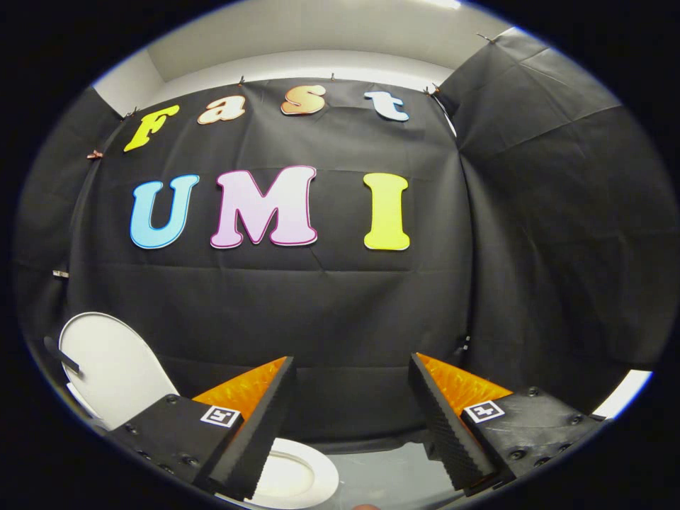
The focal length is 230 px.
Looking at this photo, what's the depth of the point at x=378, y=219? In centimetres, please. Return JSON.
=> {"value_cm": 76.1}
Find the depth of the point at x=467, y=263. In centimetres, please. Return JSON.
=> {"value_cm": 77.2}
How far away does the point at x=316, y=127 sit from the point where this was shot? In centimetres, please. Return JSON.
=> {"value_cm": 81.3}
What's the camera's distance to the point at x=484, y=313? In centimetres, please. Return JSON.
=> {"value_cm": 70.8}
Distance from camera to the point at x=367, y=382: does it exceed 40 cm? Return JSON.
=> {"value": true}
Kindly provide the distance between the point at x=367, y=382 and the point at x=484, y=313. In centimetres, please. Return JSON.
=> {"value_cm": 50.6}
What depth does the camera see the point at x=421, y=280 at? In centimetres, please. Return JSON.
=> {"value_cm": 73.8}
